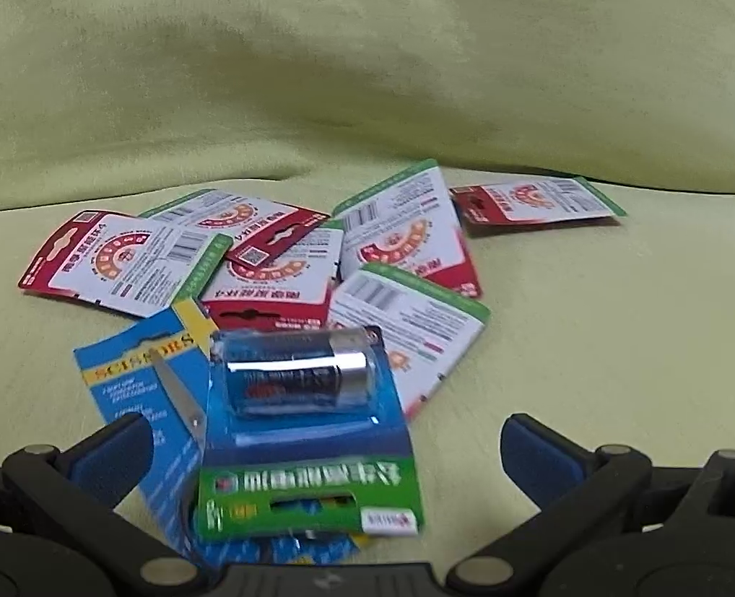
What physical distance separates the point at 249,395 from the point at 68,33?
352 millimetres

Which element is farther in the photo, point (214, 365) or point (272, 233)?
point (272, 233)

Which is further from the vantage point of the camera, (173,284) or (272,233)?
(272,233)

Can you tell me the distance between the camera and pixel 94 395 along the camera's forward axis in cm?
22.6

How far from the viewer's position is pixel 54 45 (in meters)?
0.357

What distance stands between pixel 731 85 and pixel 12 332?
1.957 ft

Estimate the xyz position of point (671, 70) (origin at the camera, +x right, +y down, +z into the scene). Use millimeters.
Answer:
(271, -196, 389)

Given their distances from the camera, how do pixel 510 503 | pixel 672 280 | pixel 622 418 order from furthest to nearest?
pixel 672 280 → pixel 622 418 → pixel 510 503

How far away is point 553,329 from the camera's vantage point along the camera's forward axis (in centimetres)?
27.7

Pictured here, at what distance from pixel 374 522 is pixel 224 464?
64 mm

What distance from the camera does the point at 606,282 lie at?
0.308 meters

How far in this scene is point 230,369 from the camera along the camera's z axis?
21.2 centimetres

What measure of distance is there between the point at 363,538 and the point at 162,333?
5.90 inches

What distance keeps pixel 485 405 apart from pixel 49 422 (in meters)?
0.200

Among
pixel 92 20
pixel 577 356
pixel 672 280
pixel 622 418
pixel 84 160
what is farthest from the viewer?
pixel 84 160

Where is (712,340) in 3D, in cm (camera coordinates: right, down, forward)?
(19.3, 2.4, 25.7)

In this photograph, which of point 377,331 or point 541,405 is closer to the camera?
point 541,405

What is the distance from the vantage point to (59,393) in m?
0.225

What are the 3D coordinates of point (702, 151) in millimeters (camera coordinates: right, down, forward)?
(319, -135, 426)

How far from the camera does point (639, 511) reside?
8.2 cm

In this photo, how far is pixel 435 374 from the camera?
0.251 m

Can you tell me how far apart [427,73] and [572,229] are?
17.2cm

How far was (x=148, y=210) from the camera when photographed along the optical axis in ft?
1.289
